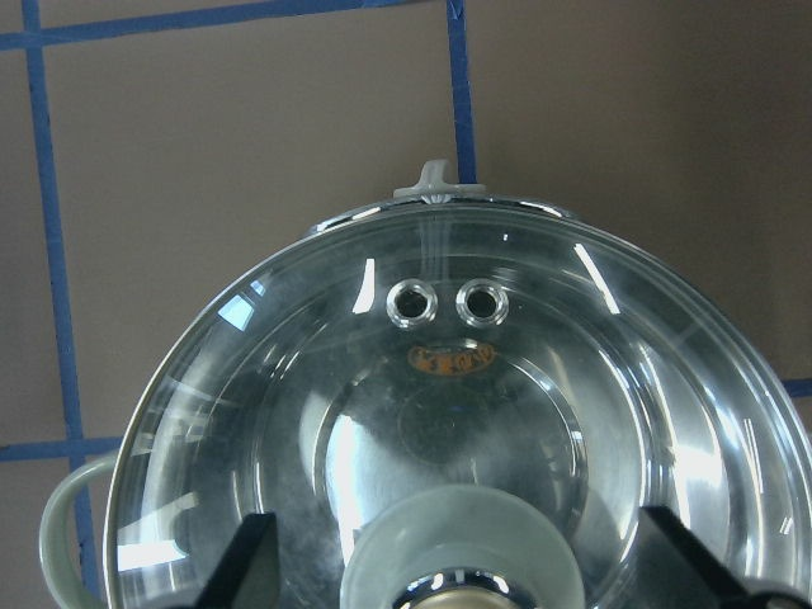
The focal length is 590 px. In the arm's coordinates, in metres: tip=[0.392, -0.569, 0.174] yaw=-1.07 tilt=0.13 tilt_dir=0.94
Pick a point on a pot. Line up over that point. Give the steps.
Pot: pixel (461, 379)
Where the gripper would land: (453, 513)
Offset right in the picture ≈ 0.006 m
Offset up in the picture ≈ 0.028 m
Picture right, in the arm's axes = (cos(yaw), sin(yaw)) = (cos(-1.07), sin(-1.07)) = (0.480, -0.877)
Picture up, in the arm's axes = (-sin(yaw), cos(yaw)) = (0.877, 0.480)
Move = offset right · picture right + offset up · picture up = 0.006 · (0.480, -0.877) + 0.028 · (0.877, 0.480) = (0.027, 0.008) m
New position = tip + move = (0.392, -0.569) + (0.027, 0.008) = (0.419, -0.561) m
Distance to move = √(0.027² + 0.008²) = 0.028 m
Lined up already (within 0.02 m)? 0.028 ≥ 0.02, so no
